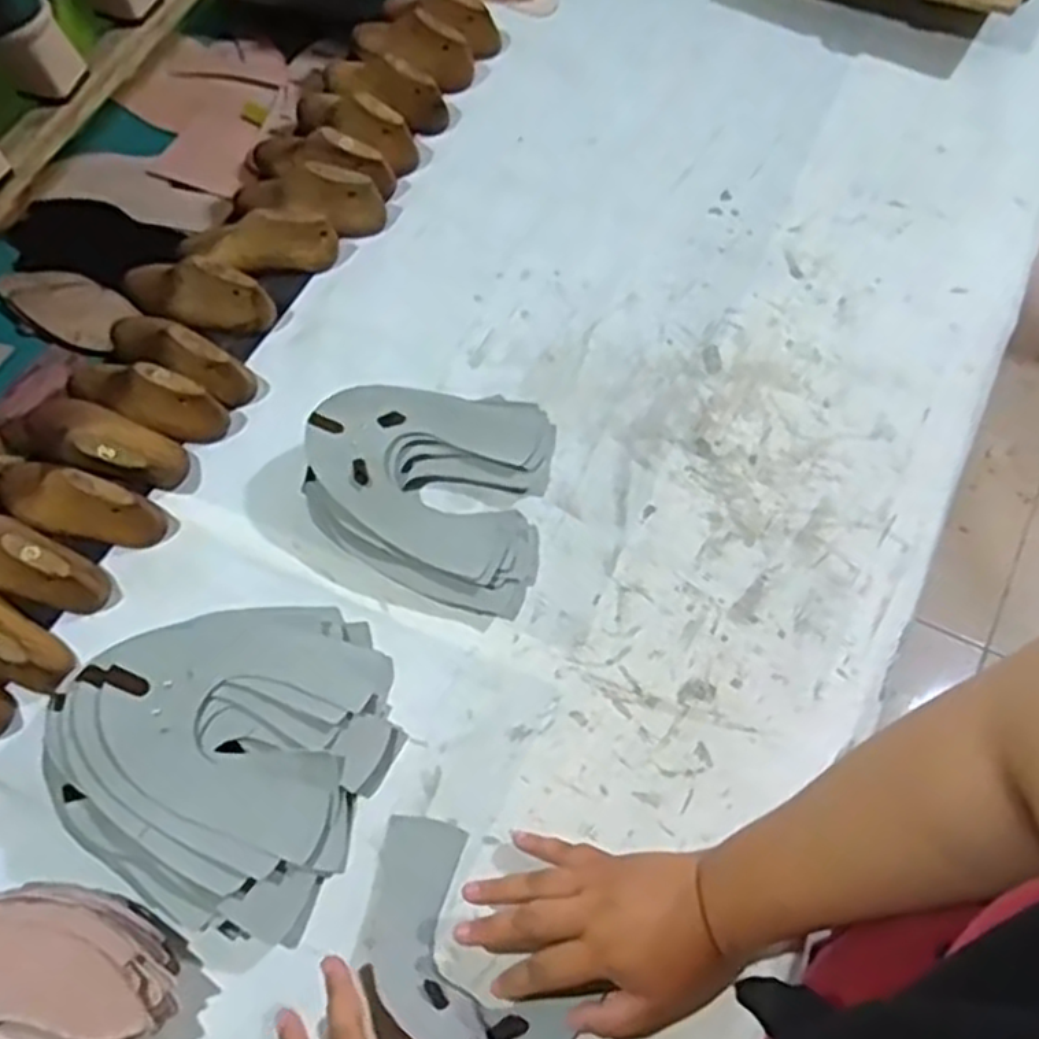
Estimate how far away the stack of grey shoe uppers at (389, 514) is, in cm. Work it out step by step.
Endpoints: (302, 489), (546, 489)
Physical size ≈ 18.6 cm
Size in the image = 546 - 302 = 244 px
Focal length ≈ 920 px
Depth = focal length · physical size / size in the image = 920 · 18.6 / 244 = 70.1 cm
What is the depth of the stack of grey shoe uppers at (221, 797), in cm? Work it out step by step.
Endpoints: (43, 743), (402, 743)
Physical size ≈ 24.1 cm
Size in the image = 402 - 43 = 359 px
Depth = focal length · physical size / size in the image = 920 · 24.1 / 359 = 61.8 cm
